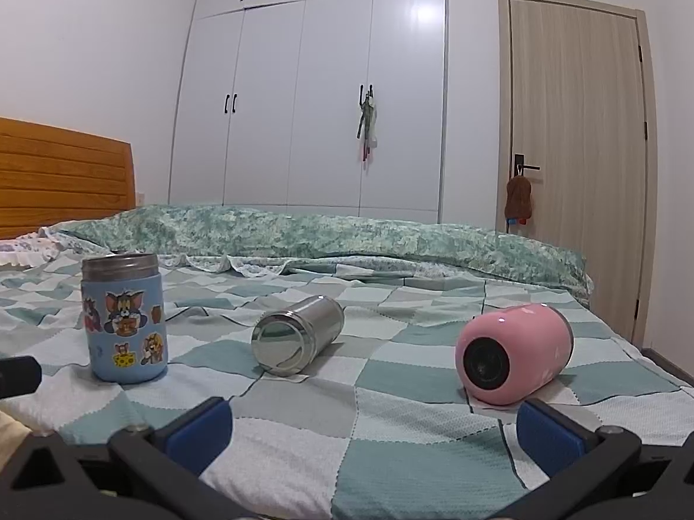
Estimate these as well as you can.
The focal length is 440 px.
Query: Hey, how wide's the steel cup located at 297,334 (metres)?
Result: 0.059 m
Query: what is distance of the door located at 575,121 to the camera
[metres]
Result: 2.105 m
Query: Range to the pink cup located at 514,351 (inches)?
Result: 13.6 in
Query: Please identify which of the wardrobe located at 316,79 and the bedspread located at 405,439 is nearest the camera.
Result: the bedspread
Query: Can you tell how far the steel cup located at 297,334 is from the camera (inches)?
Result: 16.3 in
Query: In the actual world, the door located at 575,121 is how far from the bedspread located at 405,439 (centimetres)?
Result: 237.0 cm
